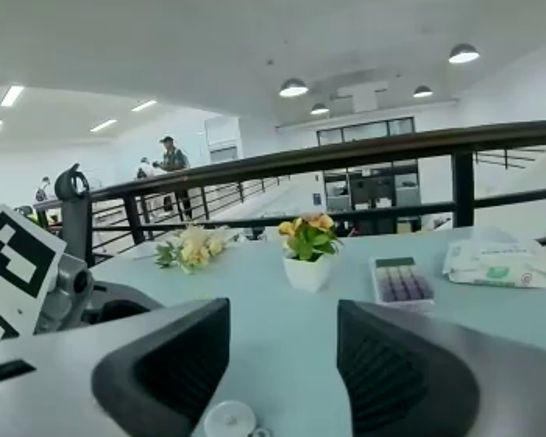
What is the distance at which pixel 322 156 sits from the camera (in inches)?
27.26

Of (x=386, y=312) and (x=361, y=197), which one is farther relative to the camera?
(x=361, y=197)

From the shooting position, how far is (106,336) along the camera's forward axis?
0.05m

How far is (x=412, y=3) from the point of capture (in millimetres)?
2448

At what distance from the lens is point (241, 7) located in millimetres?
2550

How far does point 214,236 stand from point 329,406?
0.57 metres

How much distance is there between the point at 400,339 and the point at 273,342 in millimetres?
290

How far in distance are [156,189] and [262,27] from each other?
3613 millimetres

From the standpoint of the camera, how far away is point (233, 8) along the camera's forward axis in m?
2.55

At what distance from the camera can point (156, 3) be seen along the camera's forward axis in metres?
1.95

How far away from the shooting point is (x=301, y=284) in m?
0.43

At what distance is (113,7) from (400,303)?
334.1 cm

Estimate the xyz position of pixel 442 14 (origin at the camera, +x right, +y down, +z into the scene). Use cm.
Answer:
(284.3, -332.4, 251.0)

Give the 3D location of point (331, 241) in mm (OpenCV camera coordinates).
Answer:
(99, 40, 395)

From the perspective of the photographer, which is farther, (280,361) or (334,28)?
(334,28)

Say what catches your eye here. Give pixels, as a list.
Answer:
- tape measure [233,425]

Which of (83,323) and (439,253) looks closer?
(83,323)

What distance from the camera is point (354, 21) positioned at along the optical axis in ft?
9.88
